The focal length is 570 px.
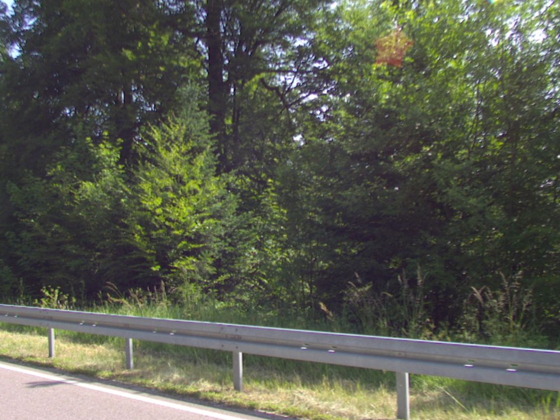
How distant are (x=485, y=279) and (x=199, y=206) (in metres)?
6.95

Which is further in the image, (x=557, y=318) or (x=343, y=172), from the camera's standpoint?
(x=343, y=172)

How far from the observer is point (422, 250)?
10.4 m

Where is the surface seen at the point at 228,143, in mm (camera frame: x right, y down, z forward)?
(-1999, -2410, 21699)

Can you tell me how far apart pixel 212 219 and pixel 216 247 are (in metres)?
1.36

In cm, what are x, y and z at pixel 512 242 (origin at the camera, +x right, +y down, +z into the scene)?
(434, 63, 1156)

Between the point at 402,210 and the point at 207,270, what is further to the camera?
the point at 207,270

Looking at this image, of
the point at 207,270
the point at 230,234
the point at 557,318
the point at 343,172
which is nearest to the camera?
the point at 557,318

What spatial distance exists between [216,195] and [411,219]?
21.2 feet

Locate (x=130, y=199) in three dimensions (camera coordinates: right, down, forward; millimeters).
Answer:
(-4138, -303, 15378)

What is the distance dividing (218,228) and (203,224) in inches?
17.8

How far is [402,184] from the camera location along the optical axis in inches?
464

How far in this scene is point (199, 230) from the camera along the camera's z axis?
14.8 m

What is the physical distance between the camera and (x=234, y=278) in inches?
628

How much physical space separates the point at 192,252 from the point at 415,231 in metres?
6.39

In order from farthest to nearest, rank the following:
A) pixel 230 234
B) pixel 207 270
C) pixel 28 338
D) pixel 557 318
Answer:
1. pixel 230 234
2. pixel 207 270
3. pixel 28 338
4. pixel 557 318

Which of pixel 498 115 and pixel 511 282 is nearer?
pixel 511 282

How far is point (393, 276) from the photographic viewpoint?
11161mm

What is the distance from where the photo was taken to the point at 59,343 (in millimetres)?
10897

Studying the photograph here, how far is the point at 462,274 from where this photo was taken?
34.3 ft

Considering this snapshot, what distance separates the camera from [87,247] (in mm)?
17234

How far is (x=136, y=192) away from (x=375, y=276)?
738 centimetres

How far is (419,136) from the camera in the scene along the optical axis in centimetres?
1163
